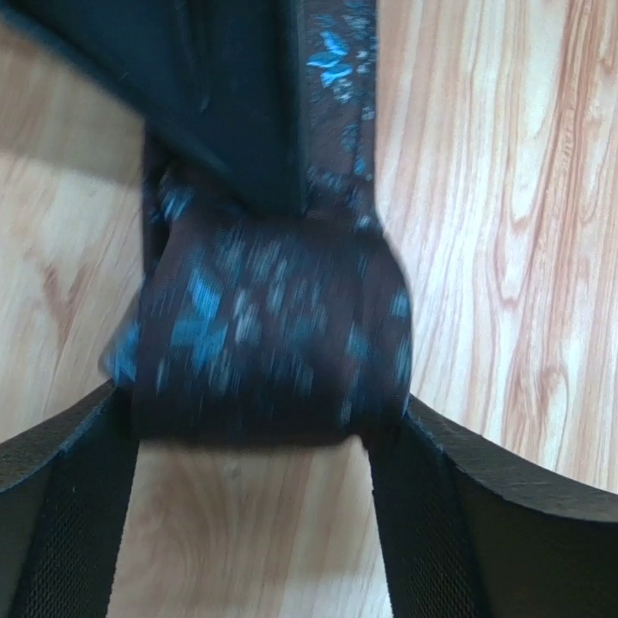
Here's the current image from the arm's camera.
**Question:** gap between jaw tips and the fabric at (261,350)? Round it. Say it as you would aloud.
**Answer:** Four centimetres.

